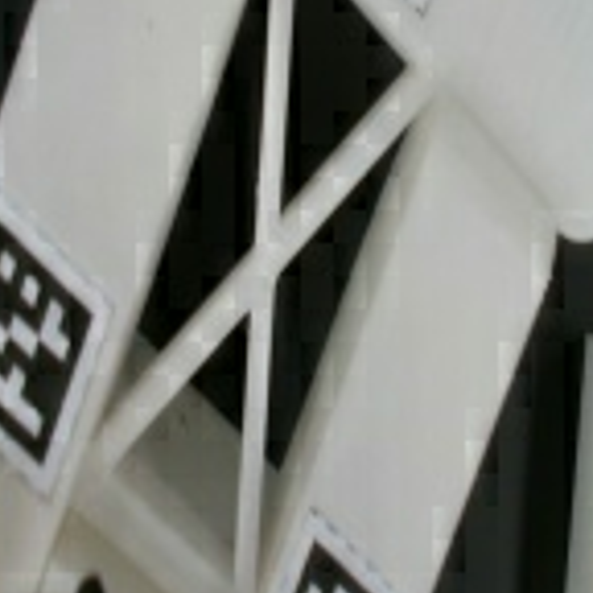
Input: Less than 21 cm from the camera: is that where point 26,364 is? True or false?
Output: true
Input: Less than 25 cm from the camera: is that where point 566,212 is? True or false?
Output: true
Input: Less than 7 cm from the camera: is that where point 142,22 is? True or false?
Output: false
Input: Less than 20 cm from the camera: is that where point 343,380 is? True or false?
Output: true
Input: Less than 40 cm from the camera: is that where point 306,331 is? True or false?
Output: true
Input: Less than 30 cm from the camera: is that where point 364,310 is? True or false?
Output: true
